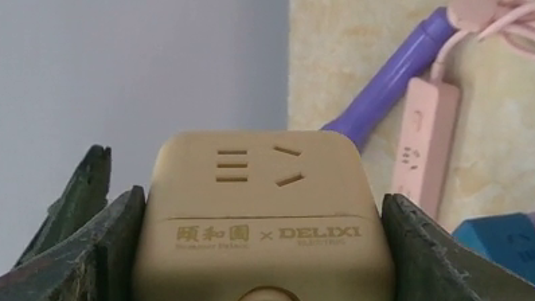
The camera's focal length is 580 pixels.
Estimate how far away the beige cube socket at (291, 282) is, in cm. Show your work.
Real span ≈ 5.3 cm
Edge pixels: (133, 282), (393, 282)
Span in the image = 393 − 133 = 260 px
Depth = focal length × real span ÷ span in the image = 580 × 5.3 ÷ 260 = 11.8 cm
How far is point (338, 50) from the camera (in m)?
0.691
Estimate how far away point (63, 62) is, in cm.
71.7
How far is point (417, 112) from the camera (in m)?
0.535
